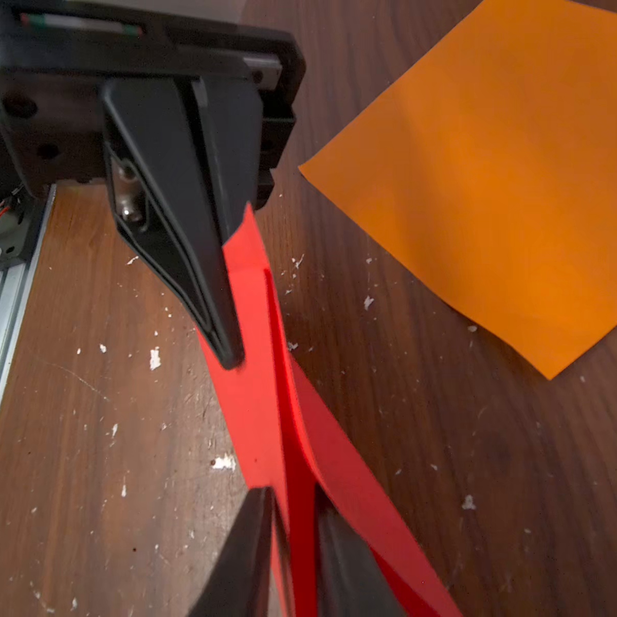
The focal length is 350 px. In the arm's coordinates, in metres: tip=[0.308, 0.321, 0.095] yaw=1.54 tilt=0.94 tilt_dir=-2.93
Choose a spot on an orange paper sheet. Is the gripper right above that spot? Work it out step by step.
Orange paper sheet: pixel (541, 159)
Spot straight below the gripper: (278, 507)
Error right in the image ≈ 0.126 m
Error up in the image ≈ 0.157 m
Image right, in the arm's axes = (cos(yaw), sin(yaw)) = (cos(1.54), sin(1.54)) = (0.031, 1.000)
Image up, in the arm's axes = (-sin(yaw), cos(yaw)) = (-1.000, 0.031)
Move = error right × image right + error up × image up = 0.126 × (0.031, 1.000) + 0.157 × (-1.000, 0.031) = (-0.153, 0.131) m
Goal = tip + move = (0.308, 0.321) + (-0.153, 0.131) = (0.155, 0.452) m
Distance to move = √((-0.153)² + 0.131²) = 0.201 m
Lined up (within 0.02 m)? 0.201 ≥ 0.02, so no
